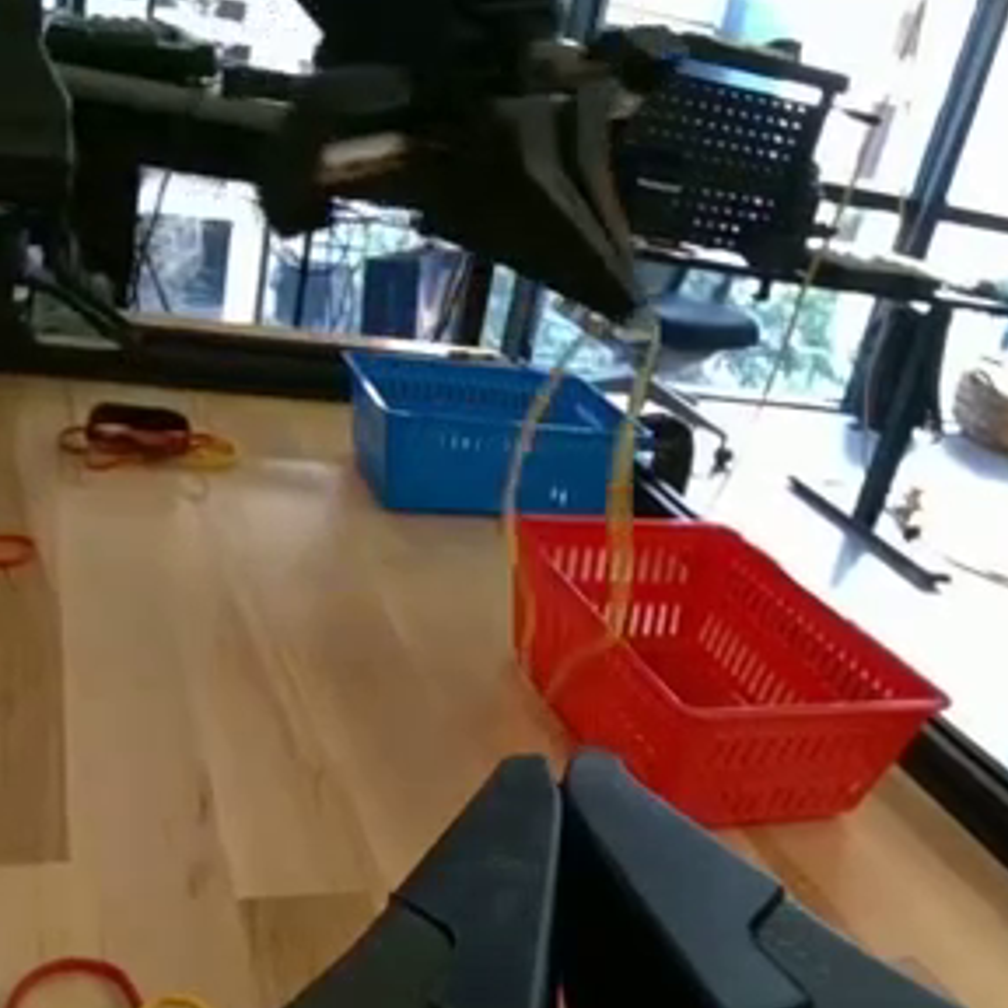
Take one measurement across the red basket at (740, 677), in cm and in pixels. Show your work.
Physical size ≈ 16.1 cm
Edge pixels: (517, 528), (858, 796)
Apparent size = sqrt((858 - 517)^2 + (796 - 528)^2) = 434 px
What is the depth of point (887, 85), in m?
3.93
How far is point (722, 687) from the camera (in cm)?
48.5
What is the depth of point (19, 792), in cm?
34.1
